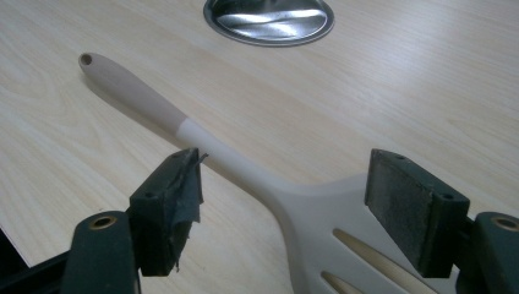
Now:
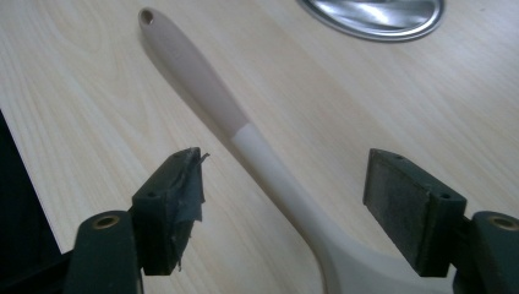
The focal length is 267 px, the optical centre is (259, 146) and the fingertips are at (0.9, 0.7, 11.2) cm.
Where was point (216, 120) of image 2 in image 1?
[161, 126]
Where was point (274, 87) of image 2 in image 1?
[208, 92]
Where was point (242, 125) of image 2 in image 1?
[182, 121]
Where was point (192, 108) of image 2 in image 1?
[139, 121]
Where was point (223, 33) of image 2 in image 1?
[157, 62]
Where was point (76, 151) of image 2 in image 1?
[33, 176]
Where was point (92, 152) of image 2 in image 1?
[49, 174]
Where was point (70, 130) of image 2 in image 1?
[24, 161]
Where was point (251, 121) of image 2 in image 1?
[192, 120]
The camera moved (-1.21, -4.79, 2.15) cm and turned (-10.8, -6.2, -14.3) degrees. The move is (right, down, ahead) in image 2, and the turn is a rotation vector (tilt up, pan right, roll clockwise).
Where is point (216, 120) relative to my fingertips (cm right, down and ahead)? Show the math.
Match in image 1: (161, 126)
Lens distortion: small
Without the rotation = (161, 126) rotated by (10.8, 6.2, 14.3) degrees = (203, 55)
Parallax in y = 55 − 120 = -65 px
Pixels from centre = 55 − 146 = -91 px
Depth = (focal length × move down − pixels from centre × move ahead) ÷ parallax = (267 × (-4.79) − (-91) × 2.15) ÷ (-65) = (-1278.93 − (-195.65)) ÷ (-65) = -1083.28 ÷ (-65) = 16.7 cm
Right of the camera = (x − centre x) × depth ÷ focal length = (216 − 259) × 16.7 ÷ 267 = -2.7 cm
Down from the camera = (y − centre y) × depth ÷ focal length = (120 − 146) × 16.7 ÷ 267 = -1.6 cm
From the fingertips = (right, down, depth) − fingertips = (-2.7, -1.6, 16.7) − (0.9, 0.7, 11.2) = (-3.6, -2.3, 5.5) cm
Between the fingers? no
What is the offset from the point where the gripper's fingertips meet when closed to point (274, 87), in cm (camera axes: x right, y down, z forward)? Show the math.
Match in image 1: (208, 92)
Lens distortion: small
Without the rotation = (208, 92) rotated by (10.8, 6.2, 14.3) degrees = (257, 30)
Parallax in y = 30 − 87 = -57 px
Pixels from centre = 30 − 146 = -116 px
Depth = (focal length × move down − pixels from centre × move ahead) ÷ parallax = (267 × (-4.79) − (-116) × 2.15) ÷ (-57) = (-1278.93 − (-249.4)) ÷ (-57) = -1029.53 ÷ (-57) = 18.1 cm
Right of the camera = (x − centre x) × depth ÷ focal length = (274 − 259) × 18.1 ÷ 267 = 1.0 cm
Down from the camera = (y − centre y) × depth ÷ focal length = (87 − 146) × 18.1 ÷ 267 = -4.0 cm
From the fingertips = (right, down, depth) − fingertips = (1.0, -4.0, 18.1) − (0.9, 0.7, 11.2) = (0.1, -4.7, 6.9) cm
Between the fingers? no
